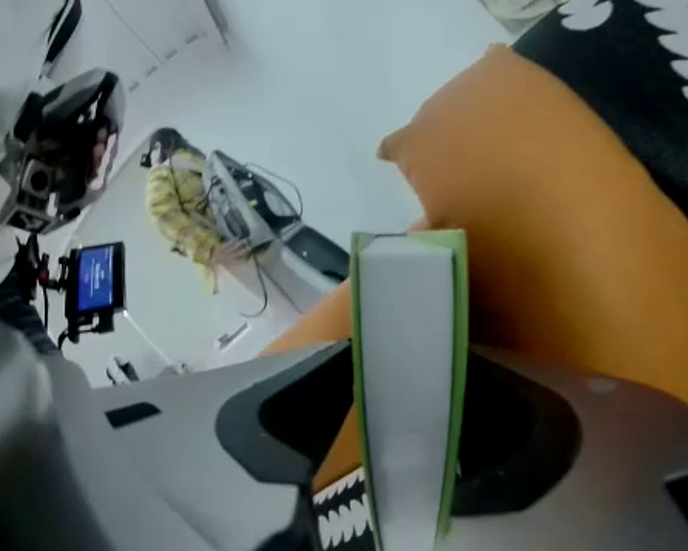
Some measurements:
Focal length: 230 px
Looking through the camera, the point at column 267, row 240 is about 33 inches away.
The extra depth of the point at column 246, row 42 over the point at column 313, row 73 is 14 inches.
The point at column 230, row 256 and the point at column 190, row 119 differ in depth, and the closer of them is the point at column 230, row 256.
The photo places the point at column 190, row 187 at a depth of 32 inches.
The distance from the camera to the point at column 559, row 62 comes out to 3 inches.
